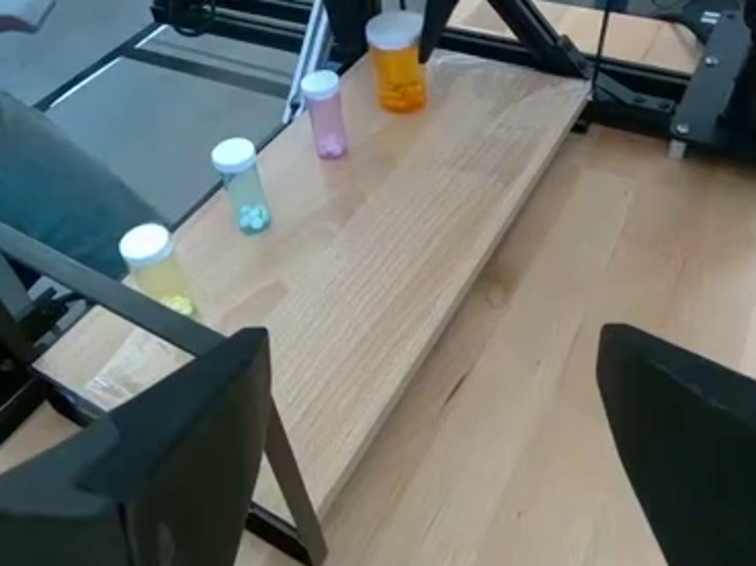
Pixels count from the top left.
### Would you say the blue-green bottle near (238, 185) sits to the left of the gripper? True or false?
True

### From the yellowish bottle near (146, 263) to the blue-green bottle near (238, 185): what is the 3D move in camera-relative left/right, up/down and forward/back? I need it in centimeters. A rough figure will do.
Right by 4 cm, up by 5 cm, forward by 6 cm

